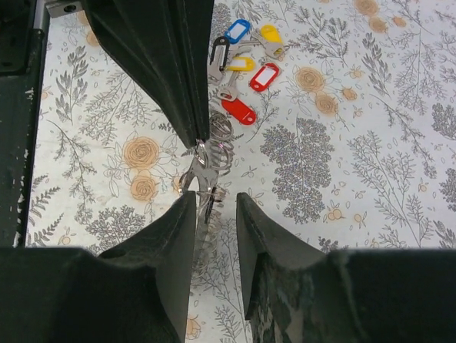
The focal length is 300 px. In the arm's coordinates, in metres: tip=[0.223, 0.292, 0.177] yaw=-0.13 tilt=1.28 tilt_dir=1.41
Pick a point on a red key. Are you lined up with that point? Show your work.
Red key: at (268, 73)
Going straight down, the gripper lands at: (201, 246)
Offset right in the image ≈ 0.083 m
Offset up in the image ≈ 0.218 m
Image right, in the arm's axes = (cos(yaw), sin(yaw)) = (cos(-0.13), sin(-0.13)) = (0.992, -0.130)
Image up, in the arm's axes = (-sin(yaw), cos(yaw)) = (0.130, 0.992)
Move = offset right × image right + offset up × image up = 0.083 × (0.992, -0.130) + 0.218 × (0.130, 0.992) = (0.111, 0.205) m
Target = tip + move = (0.223, 0.292) + (0.111, 0.205) = (0.334, 0.497) m
Distance to move = √(0.111² + 0.205²) = 0.233 m
Lined up (within 0.02 m)? 0.233 ≥ 0.02, so no
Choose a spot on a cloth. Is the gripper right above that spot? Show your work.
Cloth: at (348, 156)
Going straight down, the gripper lands at: (201, 246)
Offset right in the image ≈ 0.175 m
Offset up in the image ≈ 0.107 m
Image right, in the arm's axes = (cos(yaw), sin(yaw)) = (cos(-0.13), sin(-0.13)) = (0.992, -0.130)
Image up, in the arm's axes = (-sin(yaw), cos(yaw)) = (0.130, 0.992)
Move = offset right × image right + offset up × image up = 0.175 × (0.992, -0.130) + 0.107 × (0.130, 0.992) = (0.188, 0.083) m
Target = tip + move = (0.223, 0.292) + (0.188, 0.083) = (0.411, 0.375) m
Distance to move = √(0.188² + 0.083²) = 0.206 m
Lined up (within 0.02 m)? 0.206 ≥ 0.02, so no
